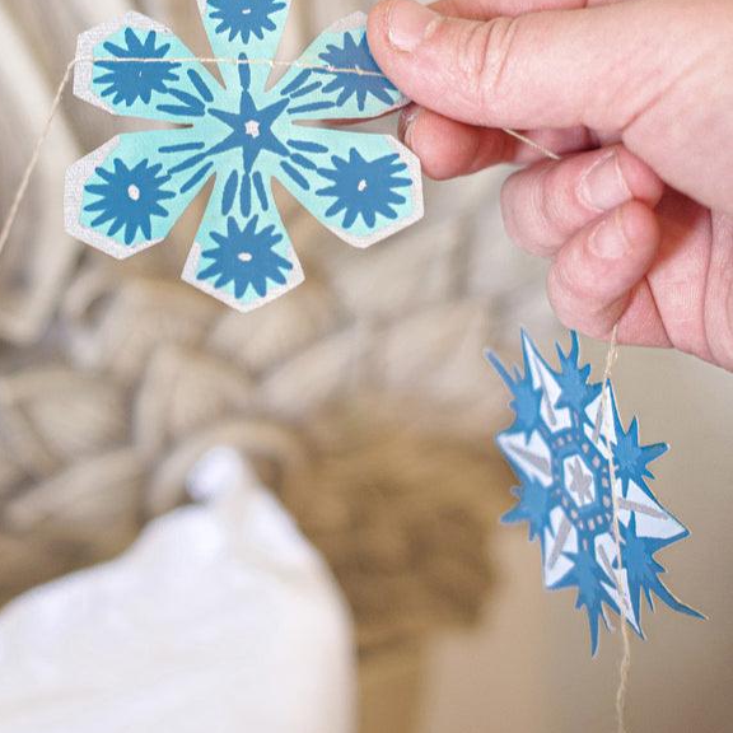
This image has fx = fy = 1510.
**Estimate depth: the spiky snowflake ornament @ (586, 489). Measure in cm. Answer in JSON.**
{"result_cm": 32.7}

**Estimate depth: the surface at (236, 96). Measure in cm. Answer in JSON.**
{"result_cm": 32.6}

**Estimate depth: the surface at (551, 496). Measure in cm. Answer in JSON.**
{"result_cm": 33.6}

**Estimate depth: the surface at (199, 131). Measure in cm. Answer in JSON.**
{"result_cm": 32.6}

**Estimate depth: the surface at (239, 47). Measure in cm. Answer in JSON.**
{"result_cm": 32.2}

